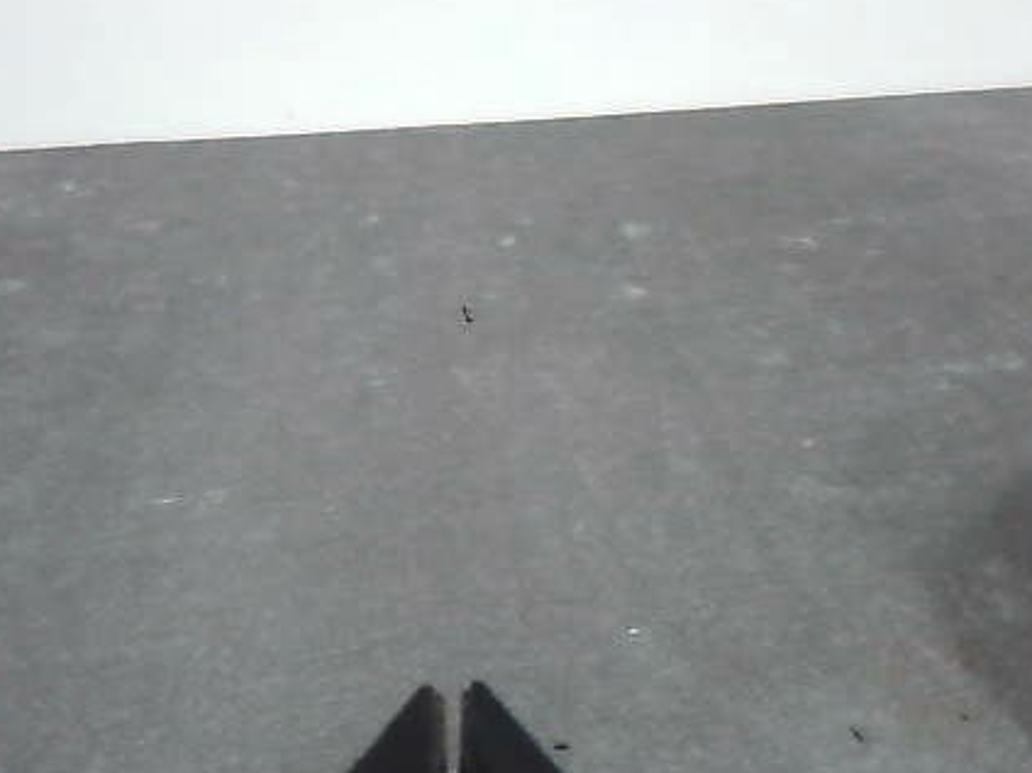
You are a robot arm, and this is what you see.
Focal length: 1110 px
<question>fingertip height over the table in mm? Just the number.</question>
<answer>118</answer>
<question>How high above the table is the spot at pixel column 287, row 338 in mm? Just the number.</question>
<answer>0</answer>
